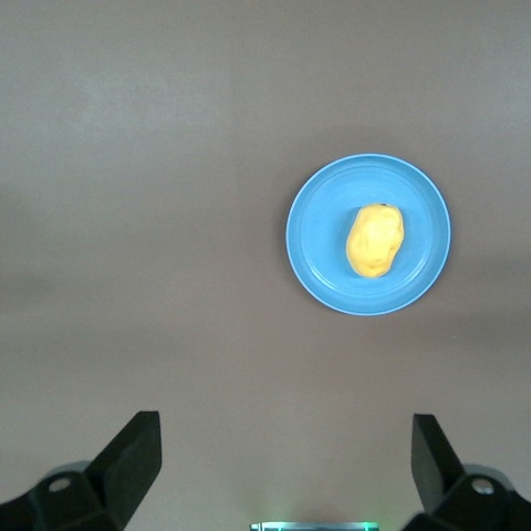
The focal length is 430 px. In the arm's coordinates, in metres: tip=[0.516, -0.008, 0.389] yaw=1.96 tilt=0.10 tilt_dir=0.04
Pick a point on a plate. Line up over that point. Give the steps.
Plate: at (356, 181)
Spot straight below the gripper: (318, 250)
Offset right in the image ≈ 0.047 m
Offset up in the image ≈ 0.083 m
Image right, in the arm's axes = (cos(yaw), sin(yaw)) = (cos(1.96), sin(1.96)) = (-0.379, 0.925)
Image up, in the arm's axes = (-sin(yaw), cos(yaw)) = (-0.925, -0.379)
Move = offset right * image right + offset up * image up = 0.047 * (-0.379, 0.925) + 0.083 * (-0.925, -0.379) = (-0.095, 0.012) m
Target = tip + move = (0.516, -0.008) + (-0.095, 0.012) = (0.421, 0.004) m
Distance to move = sqrt((-0.095)^2 + 0.012^2) = 0.096 m
Already lined up (within 0.02 m)? 0.096 >= 0.02, so no
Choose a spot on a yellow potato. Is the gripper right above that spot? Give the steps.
Yellow potato: at (376, 235)
Spot straight below the gripper: (318, 250)
Offset right in the image ≈ 0.068 m
Offset up in the image ≈ 0.025 m
Image right, in the arm's axes = (cos(yaw), sin(yaw)) = (cos(1.96), sin(1.96)) = (-0.379, 0.925)
Image up, in the arm's axes = (-sin(yaw), cos(yaw)) = (-0.925, -0.379)
Move = offset right * image right + offset up * image up = 0.068 * (-0.379, 0.925) + 0.025 * (-0.925, -0.379) = (-0.049, 0.053) m
Target = tip + move = (0.516, -0.008) + (-0.049, 0.053) = (0.467, 0.045) m
Distance to move = sqrt((-0.049)^2 + 0.053^2) = 0.072 m
Lined up (within 0.02 m)? 0.072 >= 0.02, so no
